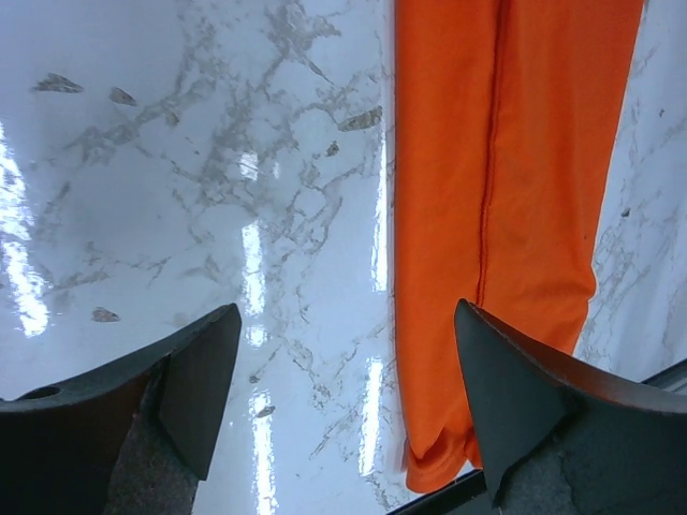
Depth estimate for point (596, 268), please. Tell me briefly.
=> The camera sees point (596, 268) at a depth of 0.370 meters.
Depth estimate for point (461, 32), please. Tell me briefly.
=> The camera sees point (461, 32) at a depth of 0.211 meters.
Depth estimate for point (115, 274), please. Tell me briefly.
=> The camera sees point (115, 274) at a depth of 0.176 meters.
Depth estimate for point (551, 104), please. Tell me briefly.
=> The camera sees point (551, 104) at a depth of 0.261 meters.
